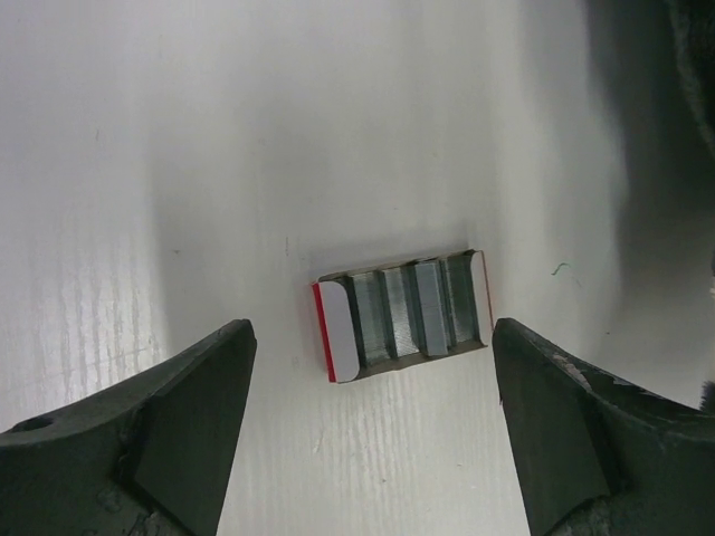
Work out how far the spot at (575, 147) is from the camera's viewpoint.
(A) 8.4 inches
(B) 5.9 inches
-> (A)
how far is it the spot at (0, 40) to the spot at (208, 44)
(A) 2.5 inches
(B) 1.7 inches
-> (A)
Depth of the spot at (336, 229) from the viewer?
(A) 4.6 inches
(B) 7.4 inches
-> (B)
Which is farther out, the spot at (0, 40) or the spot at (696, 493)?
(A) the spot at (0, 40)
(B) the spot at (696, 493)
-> (A)
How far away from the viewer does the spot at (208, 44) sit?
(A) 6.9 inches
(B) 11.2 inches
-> (A)
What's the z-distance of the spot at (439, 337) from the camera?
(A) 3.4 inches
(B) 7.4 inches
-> (B)
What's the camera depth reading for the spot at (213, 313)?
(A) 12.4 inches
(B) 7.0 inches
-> (B)
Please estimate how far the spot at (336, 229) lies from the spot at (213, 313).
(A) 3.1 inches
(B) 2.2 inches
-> (B)
